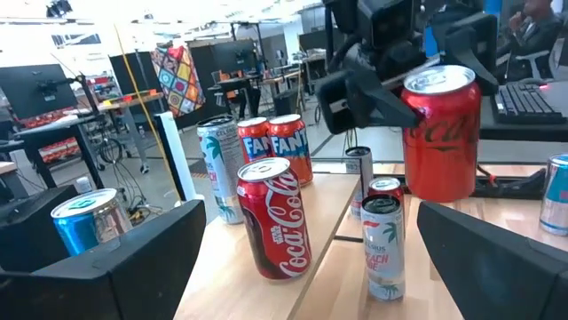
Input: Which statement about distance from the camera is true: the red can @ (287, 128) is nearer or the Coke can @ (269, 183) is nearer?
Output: the Coke can is nearer
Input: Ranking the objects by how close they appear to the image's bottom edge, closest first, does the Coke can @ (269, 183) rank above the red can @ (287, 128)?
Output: yes
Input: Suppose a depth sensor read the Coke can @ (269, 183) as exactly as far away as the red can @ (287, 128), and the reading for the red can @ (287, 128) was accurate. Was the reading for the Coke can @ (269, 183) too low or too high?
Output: too high
